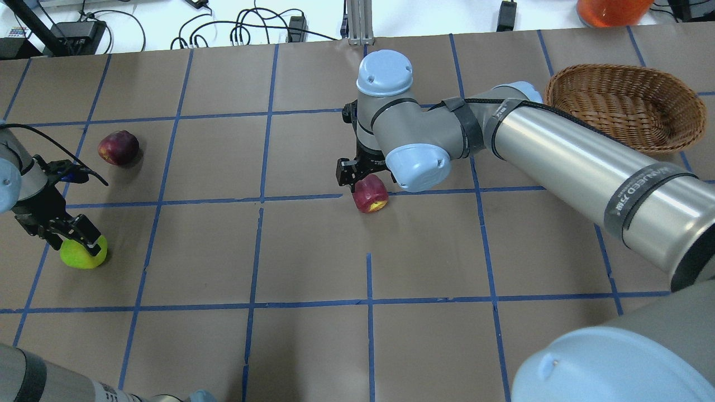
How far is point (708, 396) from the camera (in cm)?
17.0
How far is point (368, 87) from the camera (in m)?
0.53
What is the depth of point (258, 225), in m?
0.87
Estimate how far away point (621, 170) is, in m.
0.34
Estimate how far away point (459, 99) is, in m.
0.50
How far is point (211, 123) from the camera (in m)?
0.99
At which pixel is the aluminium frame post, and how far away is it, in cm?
(359, 12), 97.4 cm
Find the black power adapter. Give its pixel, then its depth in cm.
(506, 17), 115.6 cm
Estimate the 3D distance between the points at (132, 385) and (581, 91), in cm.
116.9
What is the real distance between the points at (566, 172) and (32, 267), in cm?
105.3
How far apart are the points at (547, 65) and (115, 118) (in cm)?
112.5
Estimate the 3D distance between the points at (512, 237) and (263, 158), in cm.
59.4
